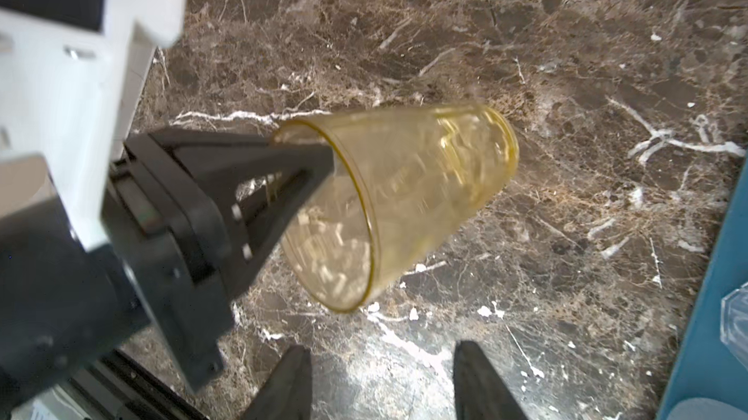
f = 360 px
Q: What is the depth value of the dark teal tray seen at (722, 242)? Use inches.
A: It's 9.7 inches away.
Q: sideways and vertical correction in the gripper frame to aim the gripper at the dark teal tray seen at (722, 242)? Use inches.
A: It's 9.3 inches right and 2.8 inches down in the gripper's frame.
